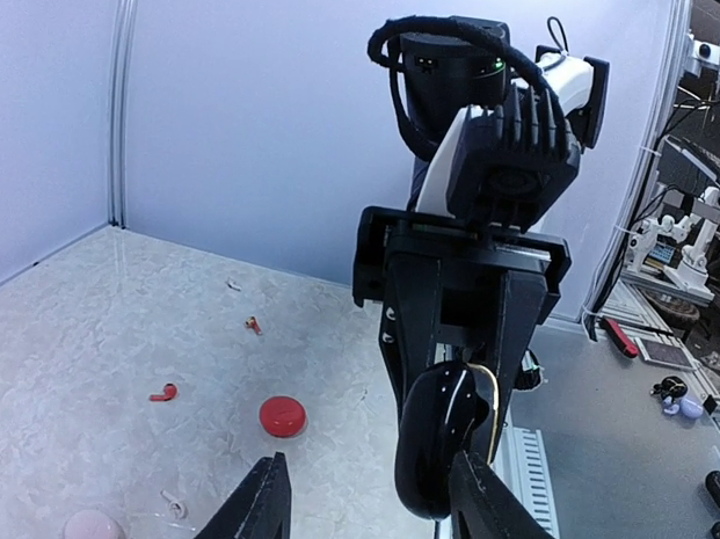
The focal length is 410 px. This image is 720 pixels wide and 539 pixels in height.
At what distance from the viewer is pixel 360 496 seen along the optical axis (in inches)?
13.61

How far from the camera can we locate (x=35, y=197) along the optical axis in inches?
22.51

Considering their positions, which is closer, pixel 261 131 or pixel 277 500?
pixel 277 500

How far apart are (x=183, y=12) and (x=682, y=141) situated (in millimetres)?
912

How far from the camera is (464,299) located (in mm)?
181

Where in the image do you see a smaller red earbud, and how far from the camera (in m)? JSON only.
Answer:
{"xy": [254, 325], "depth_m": 0.560}

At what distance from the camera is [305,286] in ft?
2.242

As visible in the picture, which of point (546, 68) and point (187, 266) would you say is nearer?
point (546, 68)

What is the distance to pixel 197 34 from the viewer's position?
640 millimetres

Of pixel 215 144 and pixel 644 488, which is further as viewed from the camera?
pixel 215 144

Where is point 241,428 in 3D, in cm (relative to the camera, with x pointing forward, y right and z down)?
(39.6, -12.4, 16.6)

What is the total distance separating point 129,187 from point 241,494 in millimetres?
903

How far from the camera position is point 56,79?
534 mm

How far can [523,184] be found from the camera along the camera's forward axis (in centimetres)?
11.7

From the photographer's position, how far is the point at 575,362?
604mm

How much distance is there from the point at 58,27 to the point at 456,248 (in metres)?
0.772

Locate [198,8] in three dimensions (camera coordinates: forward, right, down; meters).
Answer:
(0.618, -0.302, -0.487)

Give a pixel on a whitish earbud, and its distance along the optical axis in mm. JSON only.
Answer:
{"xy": [172, 500], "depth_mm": 298}

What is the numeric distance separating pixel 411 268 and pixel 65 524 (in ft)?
1.174
